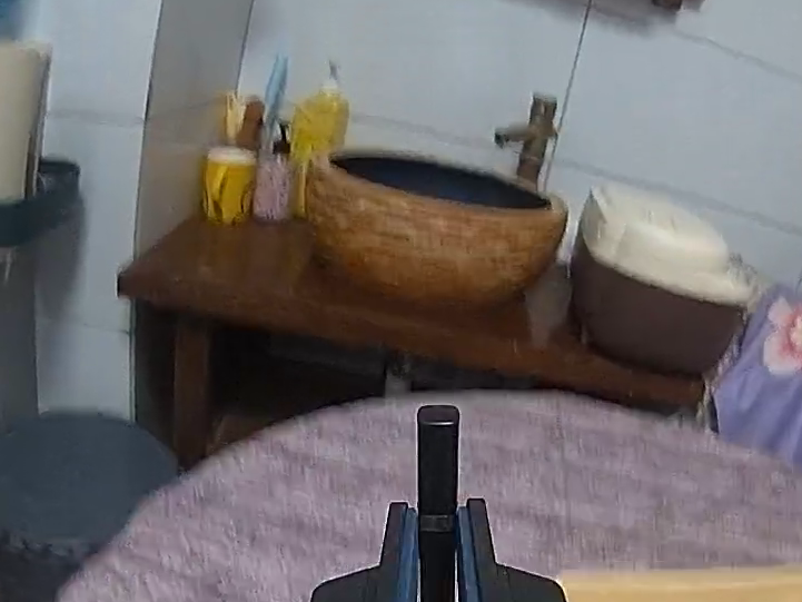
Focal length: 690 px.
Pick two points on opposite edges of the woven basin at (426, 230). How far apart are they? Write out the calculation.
Actual size ≈ 33.5 cm
Edges: (308, 206), (554, 255)
Size in the image = √((554 − 308)² + (255 − 206)²) = 251 px
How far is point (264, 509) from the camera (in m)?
0.468
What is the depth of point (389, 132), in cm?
118.5
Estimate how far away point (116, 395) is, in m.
0.952
